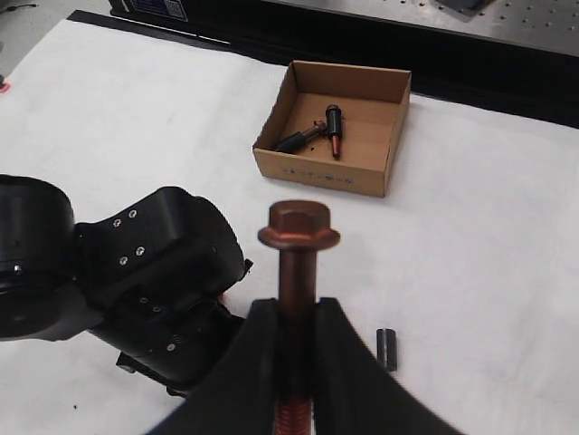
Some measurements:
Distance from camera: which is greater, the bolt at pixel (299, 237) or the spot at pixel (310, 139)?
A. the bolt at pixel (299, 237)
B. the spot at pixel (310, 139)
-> B
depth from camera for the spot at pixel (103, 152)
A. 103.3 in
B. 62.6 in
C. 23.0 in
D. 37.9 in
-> C
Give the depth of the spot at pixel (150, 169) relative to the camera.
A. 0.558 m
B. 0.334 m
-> A
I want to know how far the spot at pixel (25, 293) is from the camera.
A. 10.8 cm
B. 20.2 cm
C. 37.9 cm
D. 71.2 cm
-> B
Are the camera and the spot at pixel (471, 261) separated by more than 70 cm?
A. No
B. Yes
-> A
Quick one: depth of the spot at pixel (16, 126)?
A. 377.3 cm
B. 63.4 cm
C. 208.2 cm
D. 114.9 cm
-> B
